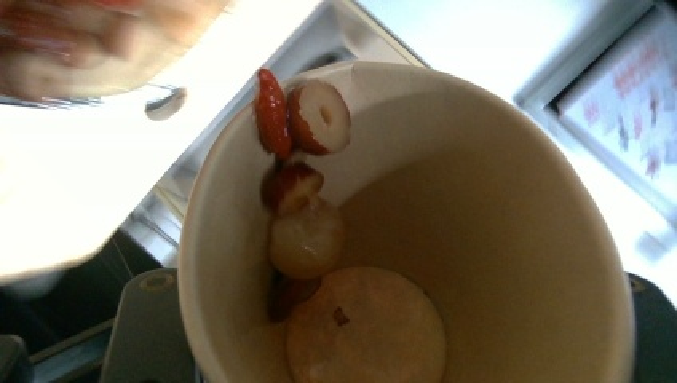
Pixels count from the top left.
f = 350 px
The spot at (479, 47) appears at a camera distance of 1.325 metres.
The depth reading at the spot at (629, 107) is 1.199 metres.
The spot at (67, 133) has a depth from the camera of 0.275 metres.
